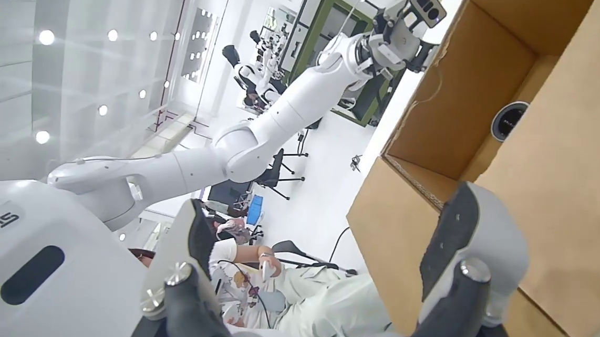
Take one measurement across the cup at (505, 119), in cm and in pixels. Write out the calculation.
Physical size ≈ 5.1 cm
Edges: (493, 137), (519, 101)
Size in the image = sqrt((519 - 493)^2 + (137 - 101)^2) = 44 px
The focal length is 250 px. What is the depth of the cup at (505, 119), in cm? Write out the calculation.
Distance = focal length * physical size / size in the image = 250 * 5.1 / 44 = 29.0 cm
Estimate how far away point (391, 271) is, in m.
0.285
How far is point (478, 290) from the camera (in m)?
0.068
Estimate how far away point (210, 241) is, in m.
0.109
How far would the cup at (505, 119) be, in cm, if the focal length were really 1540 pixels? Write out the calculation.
Distance = focal length * physical size / size in the image = 1540 * 5.1 / 44 = 178.5 cm
